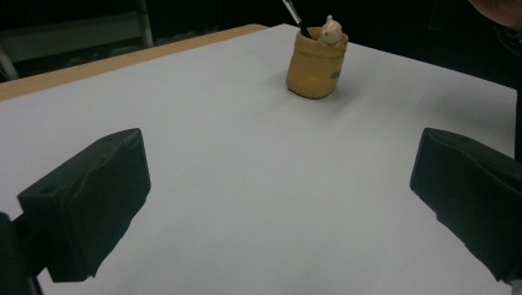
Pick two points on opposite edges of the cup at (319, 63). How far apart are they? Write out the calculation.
Real span ≈ 6.8 cm
Opposite edges: (292, 57), (340, 69)
Apparent span = √((340 − 292)² + (69 − 57)²) = 49 px
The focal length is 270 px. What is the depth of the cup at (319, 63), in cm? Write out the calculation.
Depth = focal length × real span ÷ apparent span = 270 × 6.8 ÷ 49 = 37.5 cm
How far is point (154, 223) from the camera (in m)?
0.21
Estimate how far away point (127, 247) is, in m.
0.19
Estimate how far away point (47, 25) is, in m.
1.37
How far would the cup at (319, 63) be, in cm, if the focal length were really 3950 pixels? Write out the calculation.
Depth = focal length × real span ÷ apparent span = 3950 × 6.8 ÷ 49 = 548.2 cm
